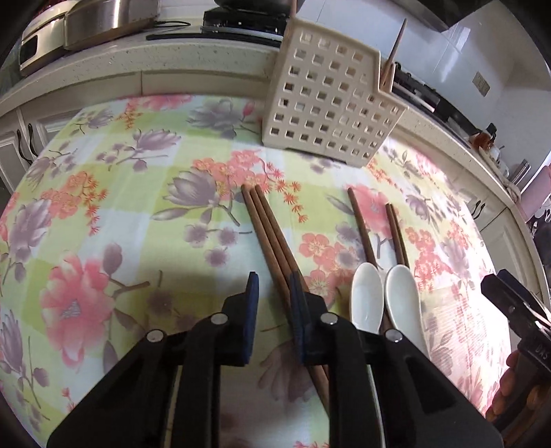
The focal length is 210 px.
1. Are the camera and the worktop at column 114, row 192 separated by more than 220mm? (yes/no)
no
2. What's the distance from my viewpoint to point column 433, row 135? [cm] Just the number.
29.1
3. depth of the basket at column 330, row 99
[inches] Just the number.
7.1
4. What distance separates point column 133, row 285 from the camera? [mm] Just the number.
114
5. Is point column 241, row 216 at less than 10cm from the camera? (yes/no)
no
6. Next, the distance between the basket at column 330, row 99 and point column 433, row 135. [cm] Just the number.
27.4
